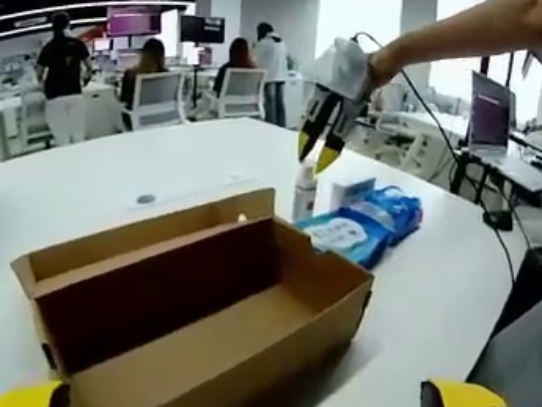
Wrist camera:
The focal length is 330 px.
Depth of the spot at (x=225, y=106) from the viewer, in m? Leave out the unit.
3.161
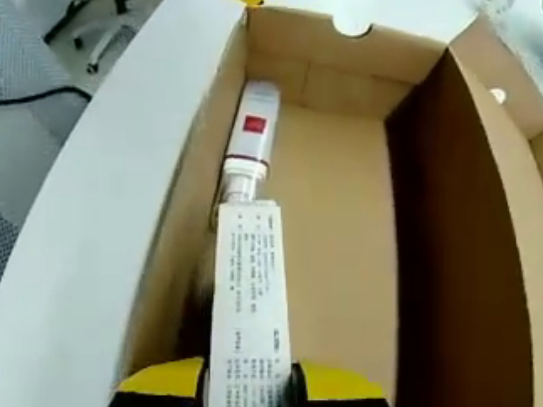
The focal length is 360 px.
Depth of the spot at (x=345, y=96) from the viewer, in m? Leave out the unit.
0.275
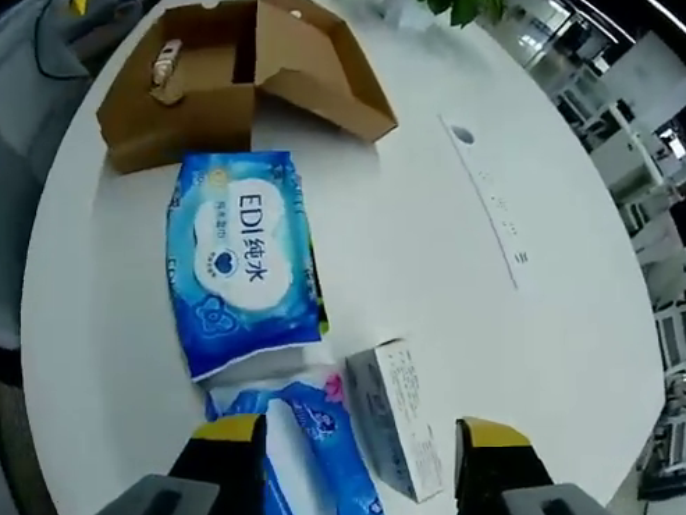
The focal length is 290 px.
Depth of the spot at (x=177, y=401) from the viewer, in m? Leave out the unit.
0.185
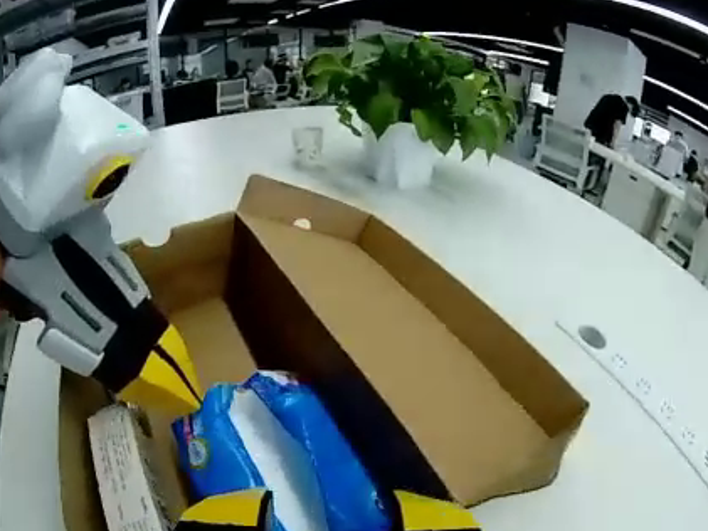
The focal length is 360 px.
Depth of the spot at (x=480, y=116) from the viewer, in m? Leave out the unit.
0.534
